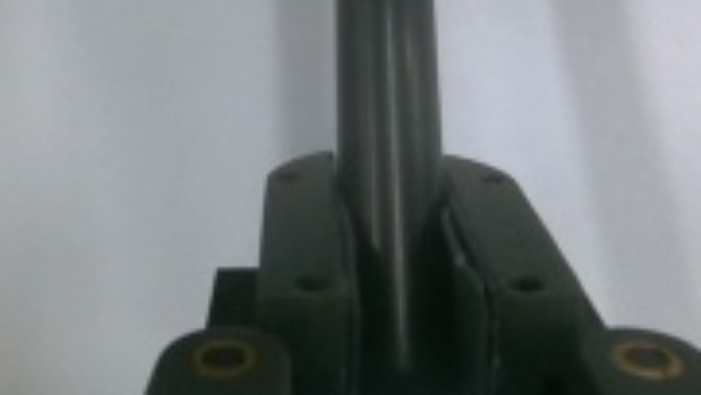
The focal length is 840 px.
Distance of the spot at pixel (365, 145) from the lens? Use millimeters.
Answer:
Its depth is about 96 millimeters.
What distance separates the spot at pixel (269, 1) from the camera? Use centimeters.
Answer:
I'd say 17.3 centimeters.
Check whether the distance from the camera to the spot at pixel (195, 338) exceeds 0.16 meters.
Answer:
Nope.
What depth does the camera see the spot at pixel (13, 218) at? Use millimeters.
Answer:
It's 168 millimeters away.
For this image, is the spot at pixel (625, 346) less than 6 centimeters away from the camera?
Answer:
Nope.
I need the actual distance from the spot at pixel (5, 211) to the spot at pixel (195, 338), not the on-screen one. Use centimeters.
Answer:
approx 11.1 centimeters
